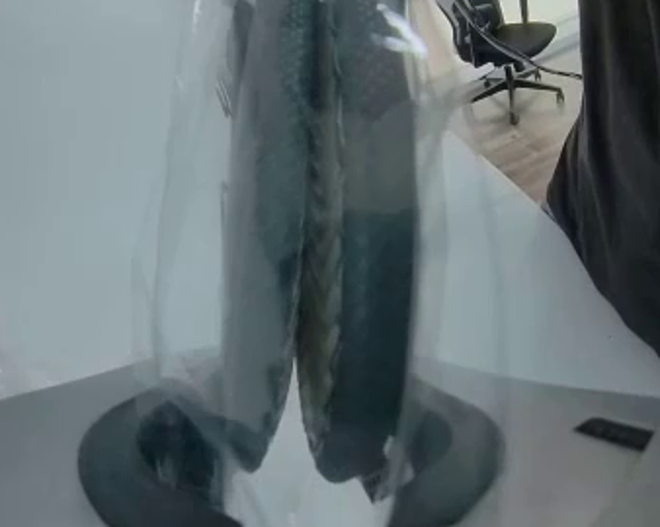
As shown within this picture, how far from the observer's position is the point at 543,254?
31.6 centimetres

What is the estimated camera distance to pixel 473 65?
1.529 meters

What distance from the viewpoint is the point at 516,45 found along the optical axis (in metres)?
1.291

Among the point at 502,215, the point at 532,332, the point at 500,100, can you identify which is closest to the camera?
the point at 532,332

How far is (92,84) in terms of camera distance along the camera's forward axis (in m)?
0.398

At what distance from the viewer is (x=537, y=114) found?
1.556 m

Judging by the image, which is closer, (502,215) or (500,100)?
(502,215)

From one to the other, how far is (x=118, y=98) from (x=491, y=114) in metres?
2.103

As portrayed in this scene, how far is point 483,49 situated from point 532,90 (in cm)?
57.0

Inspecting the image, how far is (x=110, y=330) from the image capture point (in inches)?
13.53

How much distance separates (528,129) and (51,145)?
2.138 metres

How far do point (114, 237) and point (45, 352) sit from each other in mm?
211

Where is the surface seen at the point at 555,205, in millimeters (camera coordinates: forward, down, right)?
(326, -59, 284)

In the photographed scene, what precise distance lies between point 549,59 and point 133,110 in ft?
9.725

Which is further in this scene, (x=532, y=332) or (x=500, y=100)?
(x=500, y=100)

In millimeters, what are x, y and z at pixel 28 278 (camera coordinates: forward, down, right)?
(246, 37, -346)

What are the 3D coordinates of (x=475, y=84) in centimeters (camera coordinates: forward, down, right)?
(188.3, -128.5, 114.7)

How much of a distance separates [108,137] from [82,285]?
298 mm

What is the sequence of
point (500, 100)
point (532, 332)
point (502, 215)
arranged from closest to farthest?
point (532, 332) < point (502, 215) < point (500, 100)

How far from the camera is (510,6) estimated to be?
60.27 inches

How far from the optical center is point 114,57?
46.7 cm

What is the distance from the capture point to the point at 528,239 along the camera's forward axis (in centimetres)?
33.6
